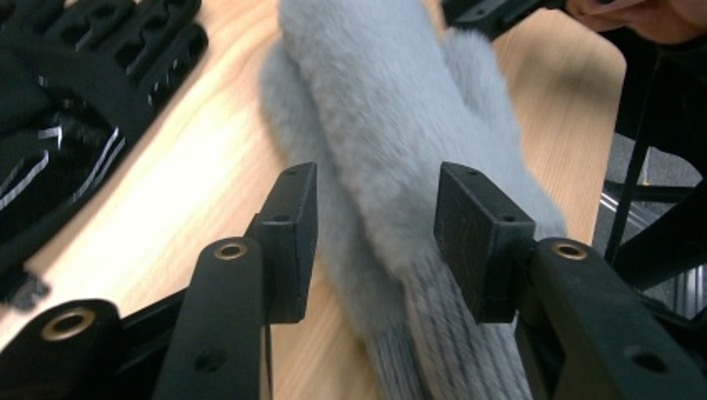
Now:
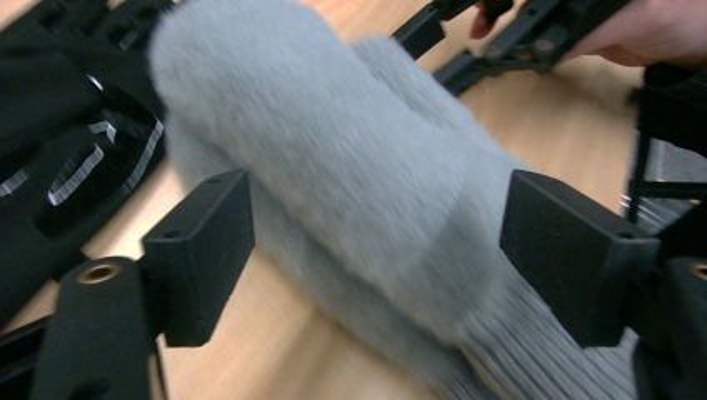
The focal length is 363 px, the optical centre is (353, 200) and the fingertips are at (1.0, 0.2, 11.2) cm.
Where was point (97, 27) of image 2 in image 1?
[51, 26]
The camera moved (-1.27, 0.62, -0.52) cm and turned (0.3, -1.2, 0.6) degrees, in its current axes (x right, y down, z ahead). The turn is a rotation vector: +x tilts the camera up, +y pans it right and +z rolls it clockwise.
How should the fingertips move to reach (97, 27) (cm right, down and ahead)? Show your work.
Same point in image 1: (51, 26)
Lens distortion: small
Corrected for the turn = (51, 26) rotated by (-0.3, 1.2, -0.6) degrees = (63, 34)
Parallax in x = 63 - 97 = -34 px
Pixels from centre = 63 - 353 = -290 px
Depth = (focal length × move right - pixels from centre × move ahead) / parallax = (363 × (-1.27) - (-290) × (-0.52)) / (-34) = (-461.01 - 150.8) / (-34) = -611.81 / (-34) = 18.0 cm
Right of the camera ≈ -12.9 cm
Down from the camera ≈ -8.7 cm
From the fingertips = (right, down, depth) - fingertips = (-12.9, -8.7, 18.0) - (1.0, 0.2, 11.2) = (-13.9, -8.9, 6.8) cm
Is that point where the fingertips would close? no
